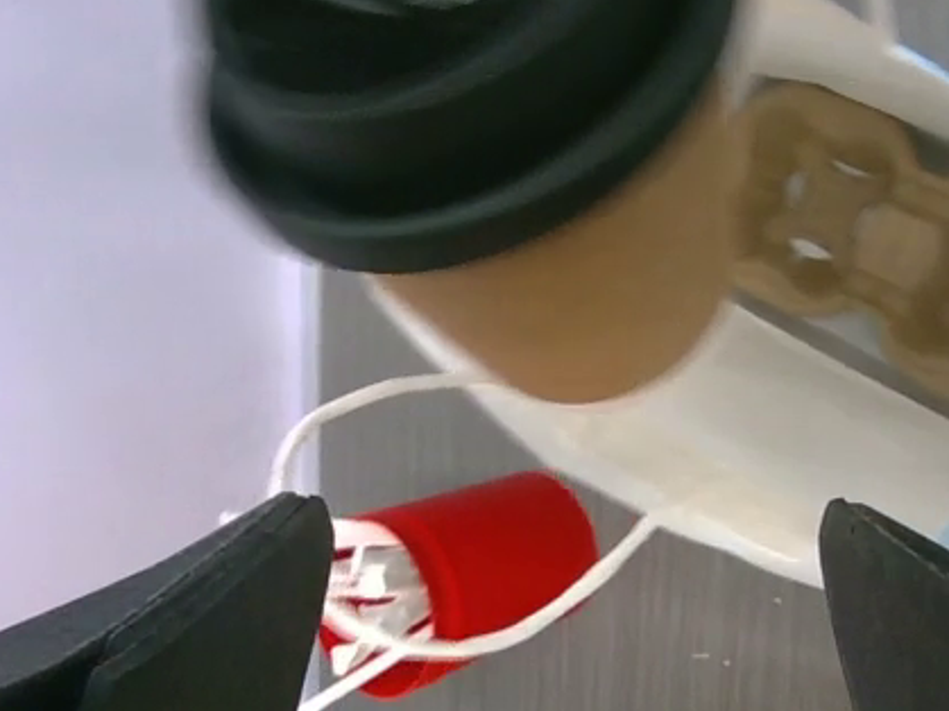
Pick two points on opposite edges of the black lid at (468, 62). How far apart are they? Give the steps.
Physical span ~ 6.9 cm
Opposite edges: (213, 67), (715, 58)
Span in pixels = sqrt((715 - 213)**2 + (67 - 58)**2) = 502 px
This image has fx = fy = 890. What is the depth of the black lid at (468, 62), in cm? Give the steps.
Distance from the camera = focal length * physical span / span in pixels = 890 * 6.9 / 502 = 12.2 cm
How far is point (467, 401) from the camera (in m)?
0.647
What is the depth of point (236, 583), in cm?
10.8
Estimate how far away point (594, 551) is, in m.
0.590
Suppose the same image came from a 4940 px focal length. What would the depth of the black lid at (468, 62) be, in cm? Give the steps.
Distance from the camera = focal length * physical span / span in pixels = 4940 * 6.9 / 502 = 67.9 cm
